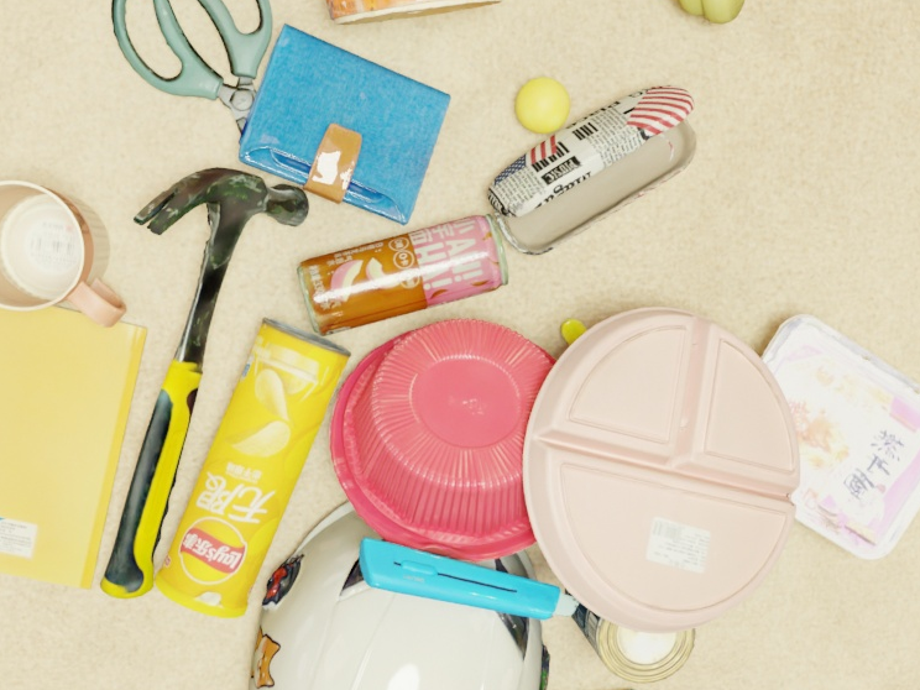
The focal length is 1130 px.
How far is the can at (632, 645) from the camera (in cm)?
85.9
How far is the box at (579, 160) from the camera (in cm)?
82.0
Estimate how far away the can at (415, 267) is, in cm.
82.9
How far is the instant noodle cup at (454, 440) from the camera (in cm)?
79.9
